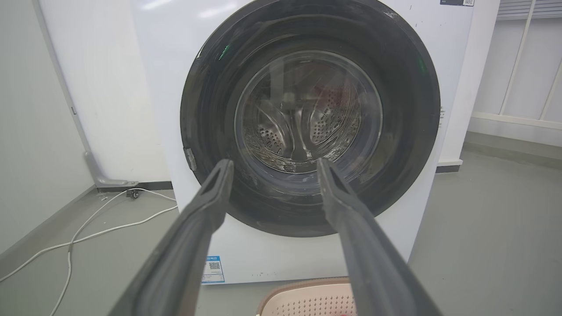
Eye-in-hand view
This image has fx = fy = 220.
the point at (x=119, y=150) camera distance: 106.1cm
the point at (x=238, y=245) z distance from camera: 55.9cm
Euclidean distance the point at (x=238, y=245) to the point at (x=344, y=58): 50.3cm
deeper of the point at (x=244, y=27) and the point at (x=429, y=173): the point at (x=429, y=173)
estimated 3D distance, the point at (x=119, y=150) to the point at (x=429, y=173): 128.9cm
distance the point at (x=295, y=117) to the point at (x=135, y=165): 100.3cm
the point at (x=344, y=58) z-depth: 38.9cm
